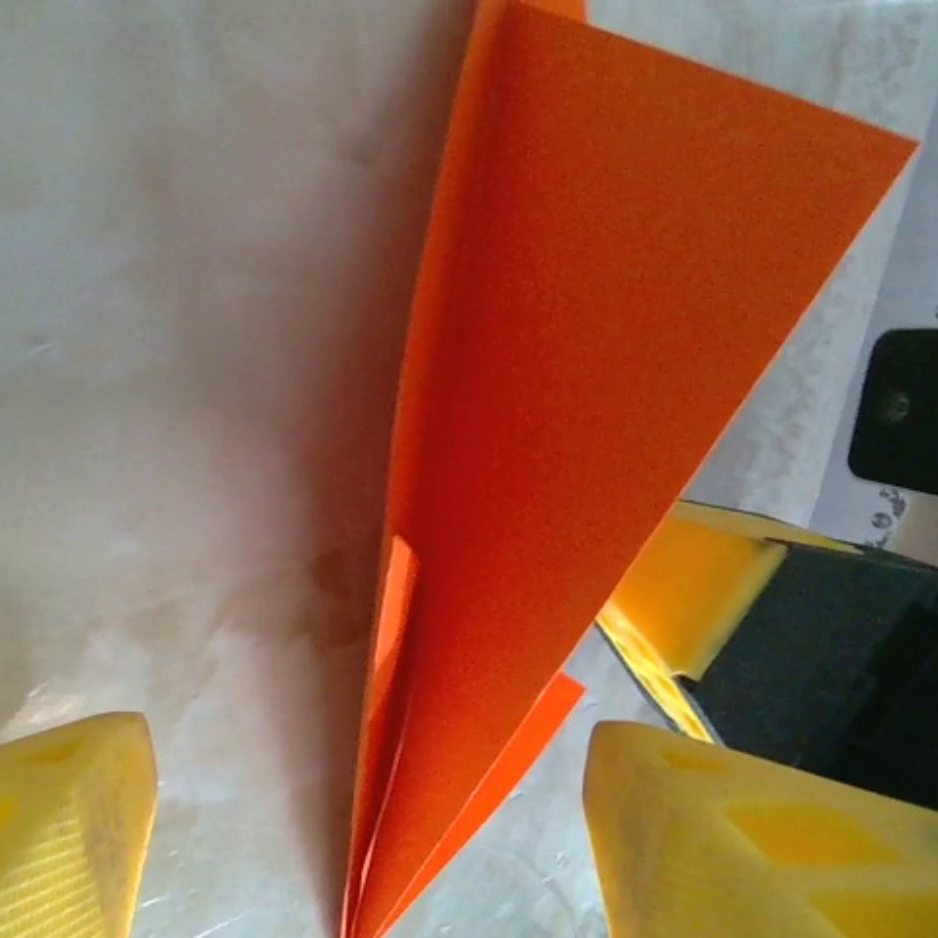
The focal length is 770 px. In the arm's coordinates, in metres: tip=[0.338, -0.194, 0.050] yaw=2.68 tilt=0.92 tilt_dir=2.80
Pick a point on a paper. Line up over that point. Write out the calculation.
Paper: pixel (643, 210)
Where the gripper would land: (179, 652)
Error right in the picture ≈ 0.054 m
Error up in the picture ≈ 0.062 m
Picture right, in the arm's axes = (cos(yaw), sin(yaw)) = (cos(2.68), sin(2.68)) = (-0.895, 0.445)
Picture up, in the arm's axes = (-sin(yaw), cos(yaw)) = (-0.445, -0.895)
Move = error right × picture right + error up × picture up = 0.054 × (-0.895, 0.445) + 0.062 × (-0.445, -0.895) = (-0.076, -0.031) m
Target = tip + move = (0.338, -0.194) + (-0.076, -0.031) = (0.262, -0.225) m
Distance to move = √((-0.076)² + (-0.031)²) = 0.082 m
Lined up before the move (within 0.02 m)? 0.082 ≥ 0.02, so no
